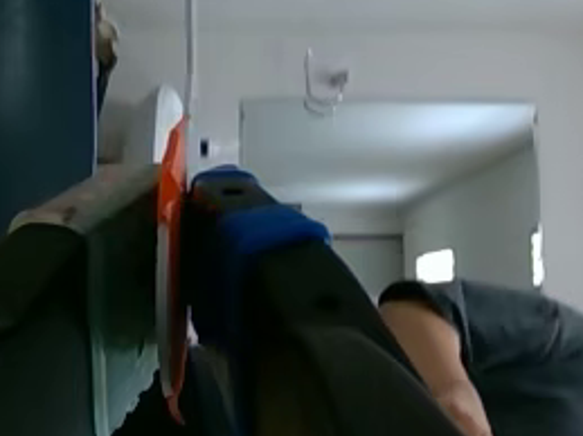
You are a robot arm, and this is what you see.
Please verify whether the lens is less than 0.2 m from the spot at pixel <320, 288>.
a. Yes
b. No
a. Yes
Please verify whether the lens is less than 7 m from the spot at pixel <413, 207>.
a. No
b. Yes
b. Yes
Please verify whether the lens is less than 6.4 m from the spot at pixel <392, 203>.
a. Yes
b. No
a. Yes
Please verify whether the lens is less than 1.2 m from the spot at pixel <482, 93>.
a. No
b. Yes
a. No
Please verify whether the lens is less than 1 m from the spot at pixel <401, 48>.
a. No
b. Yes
a. No
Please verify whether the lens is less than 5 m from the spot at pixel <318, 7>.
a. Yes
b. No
a. Yes
